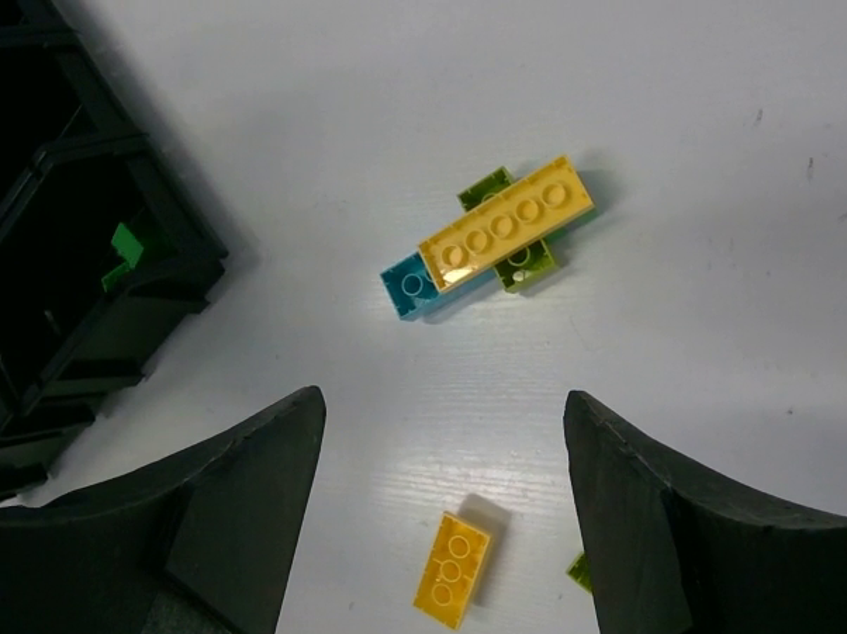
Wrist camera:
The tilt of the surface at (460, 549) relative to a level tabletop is 4°.
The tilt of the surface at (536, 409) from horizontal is 0°.
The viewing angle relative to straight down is 26°.
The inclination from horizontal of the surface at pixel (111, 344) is 84°.
